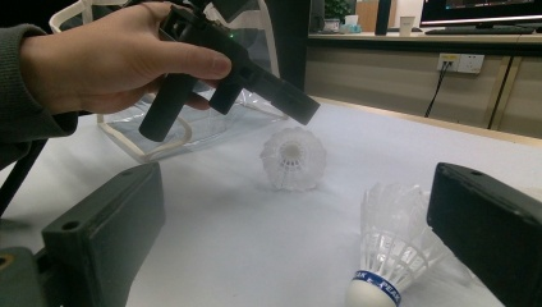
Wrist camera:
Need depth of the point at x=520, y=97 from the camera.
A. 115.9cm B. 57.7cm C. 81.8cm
A

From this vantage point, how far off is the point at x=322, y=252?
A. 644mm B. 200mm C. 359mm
B

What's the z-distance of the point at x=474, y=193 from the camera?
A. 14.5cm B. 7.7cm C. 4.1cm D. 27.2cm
B

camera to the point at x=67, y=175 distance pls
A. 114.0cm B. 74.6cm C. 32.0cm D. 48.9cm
C

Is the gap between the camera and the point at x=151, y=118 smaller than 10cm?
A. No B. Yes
A

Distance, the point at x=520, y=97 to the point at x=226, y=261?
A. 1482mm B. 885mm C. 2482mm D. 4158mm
A

